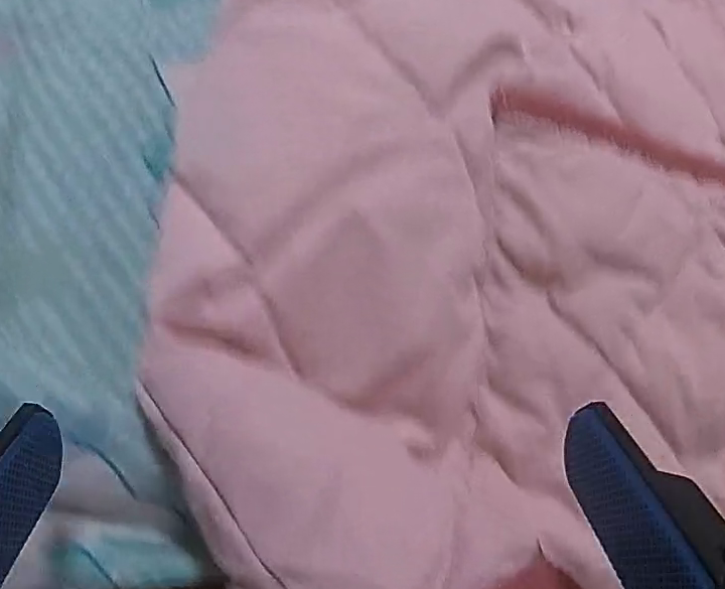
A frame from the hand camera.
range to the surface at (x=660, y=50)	9.1 in.
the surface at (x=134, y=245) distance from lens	6.3 in.
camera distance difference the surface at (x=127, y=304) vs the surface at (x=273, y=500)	1.4 in.
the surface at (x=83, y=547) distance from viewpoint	5.2 in.
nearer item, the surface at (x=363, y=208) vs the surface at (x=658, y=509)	The surface at (x=658, y=509).
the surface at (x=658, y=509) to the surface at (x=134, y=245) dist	5.5 in.
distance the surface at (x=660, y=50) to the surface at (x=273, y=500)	9.2 in.
